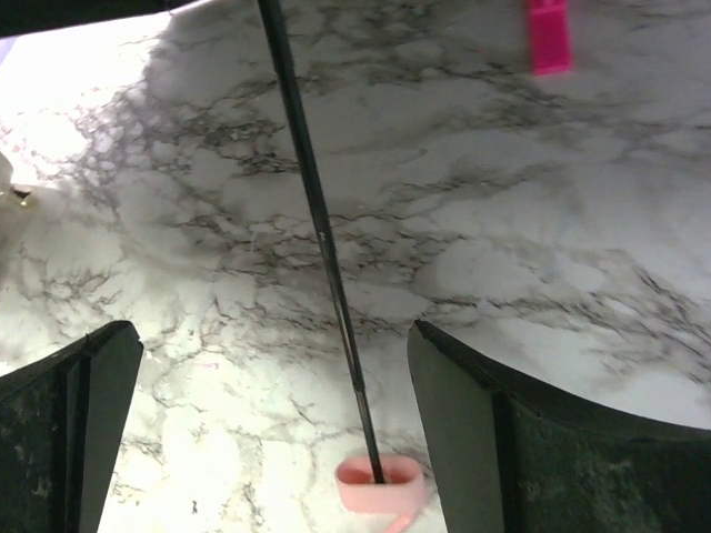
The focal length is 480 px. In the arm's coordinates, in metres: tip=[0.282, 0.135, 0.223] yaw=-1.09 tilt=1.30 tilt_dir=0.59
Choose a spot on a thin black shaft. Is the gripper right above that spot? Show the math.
Thin black shaft: pixel (283, 50)
Spot straight below the gripper: (400, 410)
Offset right in the picture ≈ 0.001 m
Offset up in the picture ≈ 0.125 m
Picture right, in the arm's axes = (cos(yaw), sin(yaw)) = (cos(-1.09), sin(-1.09)) = (0.462, -0.887)
Picture up, in the arm's axes = (-sin(yaw), cos(yaw)) = (0.887, 0.462)
Move = offset right · picture right + offset up · picture up = 0.001 · (0.462, -0.887) + 0.125 · (0.887, 0.462) = (0.111, 0.057) m
New position = tip + move = (0.282, 0.135) + (0.111, 0.057) = (0.393, 0.192) m
Length of the move = √(0.111² + 0.057²) = 0.125 m
Lined up (within 0.02 m)? 0.125 ≥ 0.02, so no
